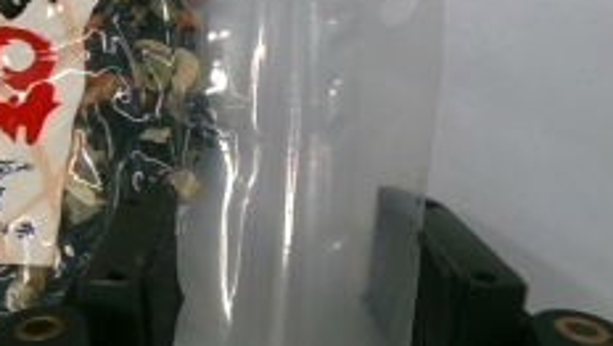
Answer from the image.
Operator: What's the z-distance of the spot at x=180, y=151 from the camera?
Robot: around 4.0 in
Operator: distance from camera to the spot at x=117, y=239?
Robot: around 3.1 in
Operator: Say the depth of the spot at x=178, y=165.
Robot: around 4.0 in
